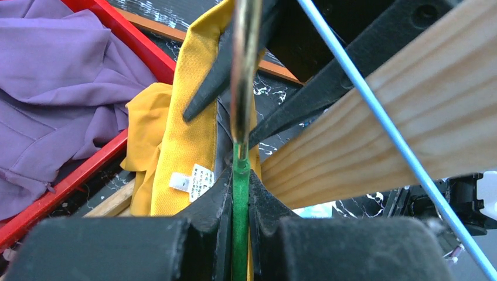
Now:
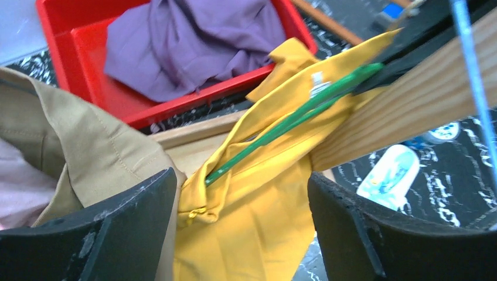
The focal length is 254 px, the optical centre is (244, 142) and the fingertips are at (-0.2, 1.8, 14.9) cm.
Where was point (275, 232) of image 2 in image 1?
out of view
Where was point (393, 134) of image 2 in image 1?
[310, 197]
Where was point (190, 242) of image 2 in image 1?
out of view
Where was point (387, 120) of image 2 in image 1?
[301, 184]
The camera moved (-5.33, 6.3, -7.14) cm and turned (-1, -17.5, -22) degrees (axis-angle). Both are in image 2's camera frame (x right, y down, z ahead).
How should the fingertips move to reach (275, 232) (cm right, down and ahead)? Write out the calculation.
Same point in image 1: out of view, so can't triangulate
Estimated depth ≈ 35.6 cm
Right of the camera ≈ 4.5 cm
Down from the camera ≈ 12.6 cm
Offset = (right, down, depth) - fingertips = (4.5, 12.6, 35.6) - (-0.2, 1.8, 14.9) = (4.7, 10.8, 20.7) cm
If I closed now, would that point be between the fingertips? no
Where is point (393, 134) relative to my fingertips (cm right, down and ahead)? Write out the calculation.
Same point in image 1: (310, 197)
Lens distortion: small
Corrected for the turn = (310, 197) rotated by (1, 17.5, 22) degrees = (371, 238)
Disparity in y = 238 - 134 = 104 px
Pixels from centre = 238 - 142 = 96 px
Depth = (focal length × move down - pixels from centre × move ahead) / disparity = (254 × 6.3 - 96 × (-7.14)) / 104 = (1600.2 - (-685.44)) / 104 = 2285.64 / 104 = 22.0 cm
Right of the camera ≈ 13.1 cm
Down from the camera ≈ -0.7 cm
Offset = (right, down, depth) - fingertips = (13.1, -0.7, 22.0) - (-0.2, 1.8, 14.9) = (13.3, -2.5, 7.1) cm
If I closed now, would that point be between the fingertips? no
